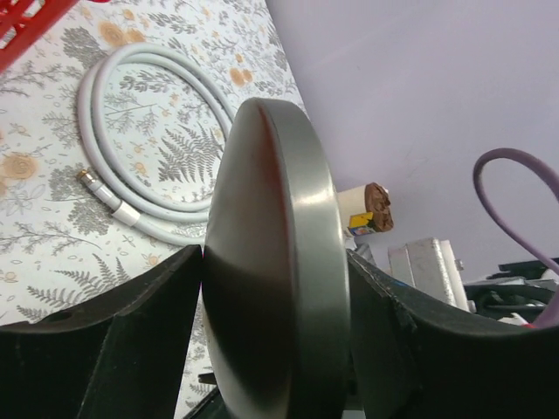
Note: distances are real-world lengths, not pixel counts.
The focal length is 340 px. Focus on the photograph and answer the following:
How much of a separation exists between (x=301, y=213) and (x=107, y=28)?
0.540 metres

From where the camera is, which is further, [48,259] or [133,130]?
[133,130]

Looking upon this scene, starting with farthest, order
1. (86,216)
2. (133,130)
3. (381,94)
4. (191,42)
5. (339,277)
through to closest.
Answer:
(381,94) > (191,42) > (133,130) > (86,216) > (339,277)

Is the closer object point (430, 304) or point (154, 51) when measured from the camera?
point (430, 304)

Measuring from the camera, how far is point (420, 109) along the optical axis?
79.3 centimetres

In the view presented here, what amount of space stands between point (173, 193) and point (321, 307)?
1.496 ft

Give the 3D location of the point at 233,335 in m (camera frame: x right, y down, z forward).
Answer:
(-0.013, 0.041, 0.113)

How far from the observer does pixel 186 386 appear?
17.38 inches

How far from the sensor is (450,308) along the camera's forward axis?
0.270 feet

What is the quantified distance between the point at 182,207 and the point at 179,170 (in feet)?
0.204

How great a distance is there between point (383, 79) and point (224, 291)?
82.7 cm

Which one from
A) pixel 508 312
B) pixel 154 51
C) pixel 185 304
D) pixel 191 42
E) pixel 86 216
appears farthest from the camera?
pixel 191 42

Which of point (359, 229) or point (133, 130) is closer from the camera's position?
point (133, 130)

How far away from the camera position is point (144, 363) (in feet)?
0.279

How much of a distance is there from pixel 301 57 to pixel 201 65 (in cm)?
38.3

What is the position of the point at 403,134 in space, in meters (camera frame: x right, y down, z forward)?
(0.317, -0.189, 0.829)

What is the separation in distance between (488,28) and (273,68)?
0.458 metres

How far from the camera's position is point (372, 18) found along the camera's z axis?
2.610 ft

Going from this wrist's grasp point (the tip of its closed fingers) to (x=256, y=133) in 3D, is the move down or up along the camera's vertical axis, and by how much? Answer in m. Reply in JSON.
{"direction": "up", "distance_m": 0.043}

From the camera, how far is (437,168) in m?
0.810

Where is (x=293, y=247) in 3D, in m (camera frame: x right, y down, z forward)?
(0.005, 0.008, 0.082)

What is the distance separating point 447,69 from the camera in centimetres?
74.2

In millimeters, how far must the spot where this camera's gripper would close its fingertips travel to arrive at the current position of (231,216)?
34

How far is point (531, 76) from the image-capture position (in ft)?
2.194

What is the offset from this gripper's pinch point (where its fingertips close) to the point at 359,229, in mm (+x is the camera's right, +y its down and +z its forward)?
(208, 21, 669)

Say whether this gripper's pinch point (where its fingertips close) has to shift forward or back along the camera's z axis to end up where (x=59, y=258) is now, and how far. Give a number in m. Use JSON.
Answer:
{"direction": "forward", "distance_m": 0.216}

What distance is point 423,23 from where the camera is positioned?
0.743 meters
